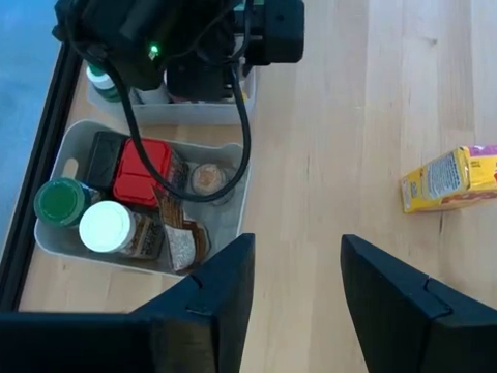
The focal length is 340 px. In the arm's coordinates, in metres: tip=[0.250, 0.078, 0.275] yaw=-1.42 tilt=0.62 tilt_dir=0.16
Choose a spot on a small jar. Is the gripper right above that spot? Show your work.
Small jar: at (121, 232)
Spot straight below the gripper: (278, 273)
Error right in the picture ≈ -0.137 m
Error up in the picture ≈ 0.032 m
Picture right, in the arm's axes = (cos(yaw), sin(yaw)) = (cos(-1.42), sin(-1.42)) = (0.150, -0.989)
Picture up, in the arm's axes = (-sin(yaw), cos(yaw)) = (0.989, 0.150)
Move = error right × picture right + error up × picture up = -0.137 × (0.150, -0.989) + 0.032 × (0.989, 0.150) = (0.011, 0.140) m
New position = tip + move = (0.250, 0.078) + (0.011, 0.140) = (0.261, 0.218) m
Distance to move = √(0.011² + 0.140²) = 0.140 m
Lined up (within 0.02 m)? 0.140 ≥ 0.02, so no
